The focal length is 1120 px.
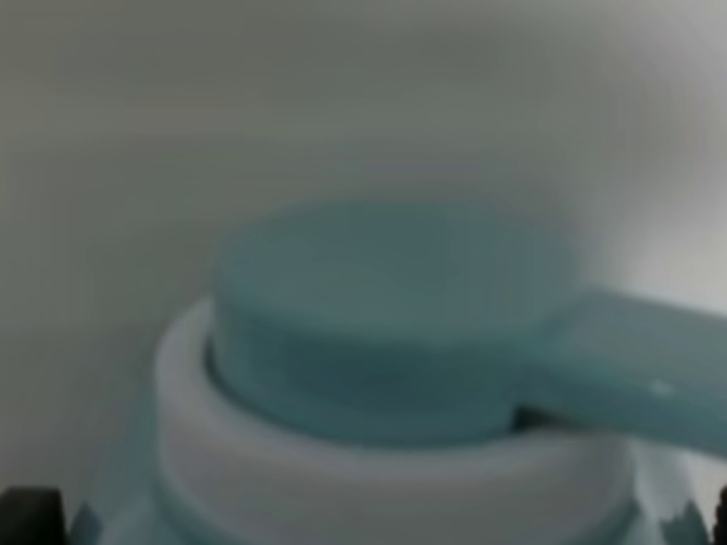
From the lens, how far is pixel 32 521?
11.6cm

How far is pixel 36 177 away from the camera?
0.147m

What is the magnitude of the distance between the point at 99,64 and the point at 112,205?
1.8cm

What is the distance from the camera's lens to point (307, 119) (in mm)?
143

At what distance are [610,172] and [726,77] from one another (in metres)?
0.018

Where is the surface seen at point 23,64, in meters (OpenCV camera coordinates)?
(-0.043, -0.026, 0.142)

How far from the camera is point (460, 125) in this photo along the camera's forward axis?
0.142 m

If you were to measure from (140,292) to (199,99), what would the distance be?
2.8 cm

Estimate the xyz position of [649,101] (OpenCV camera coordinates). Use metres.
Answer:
(0.036, -0.021, 0.141)

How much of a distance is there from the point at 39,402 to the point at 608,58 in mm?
90

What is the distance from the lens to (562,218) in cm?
14.6

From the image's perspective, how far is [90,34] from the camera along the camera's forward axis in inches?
5.51

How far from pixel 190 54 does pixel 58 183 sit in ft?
0.081

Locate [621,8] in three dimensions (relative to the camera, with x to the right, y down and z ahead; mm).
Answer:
(31, -32, 137)

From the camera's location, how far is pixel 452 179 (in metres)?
0.145

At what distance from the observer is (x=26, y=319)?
15.4cm

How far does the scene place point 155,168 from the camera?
0.146 meters

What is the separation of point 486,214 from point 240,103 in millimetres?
35
